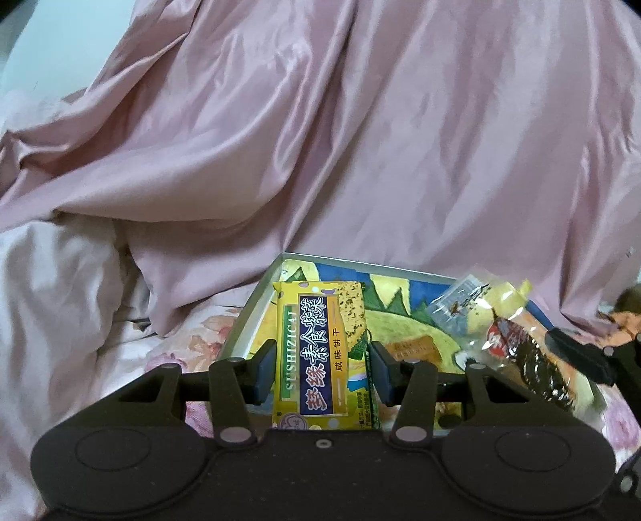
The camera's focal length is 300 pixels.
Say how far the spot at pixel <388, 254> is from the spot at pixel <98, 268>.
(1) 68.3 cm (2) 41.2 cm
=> (2)
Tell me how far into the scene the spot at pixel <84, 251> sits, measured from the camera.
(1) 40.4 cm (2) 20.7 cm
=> (2)
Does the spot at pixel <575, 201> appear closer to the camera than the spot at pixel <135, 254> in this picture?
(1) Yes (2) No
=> (2)
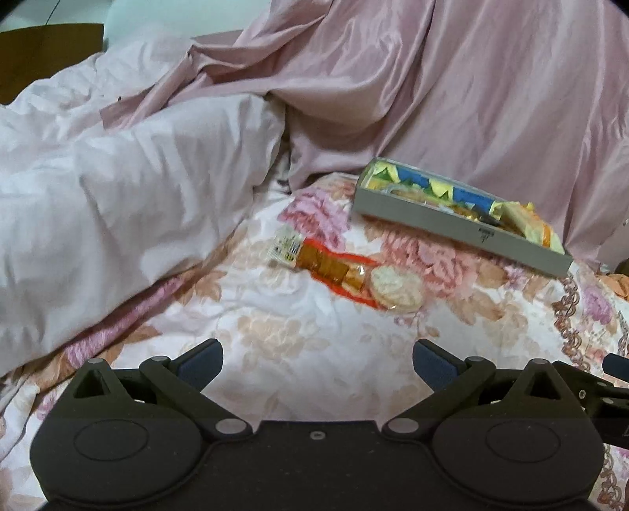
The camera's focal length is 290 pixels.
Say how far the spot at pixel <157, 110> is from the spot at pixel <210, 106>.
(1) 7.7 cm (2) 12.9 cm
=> (2)
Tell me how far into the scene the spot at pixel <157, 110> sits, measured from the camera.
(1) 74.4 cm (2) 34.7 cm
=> (2)
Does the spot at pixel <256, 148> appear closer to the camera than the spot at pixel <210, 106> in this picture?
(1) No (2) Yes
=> (1)
